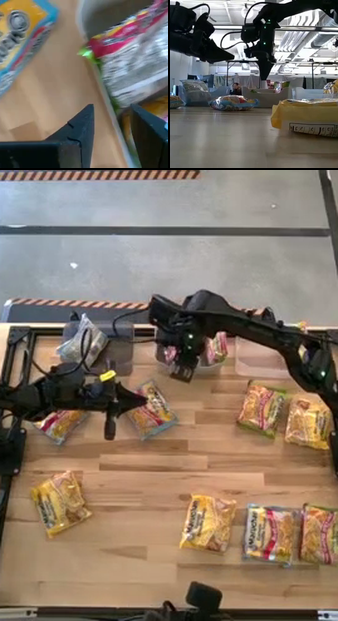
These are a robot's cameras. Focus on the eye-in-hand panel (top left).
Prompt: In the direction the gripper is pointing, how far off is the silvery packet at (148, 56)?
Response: ~0.056 metres.

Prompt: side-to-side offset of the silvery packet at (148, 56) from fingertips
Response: Right 0.038 metres.

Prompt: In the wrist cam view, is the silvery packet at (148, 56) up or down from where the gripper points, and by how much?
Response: Up 0.029 metres.

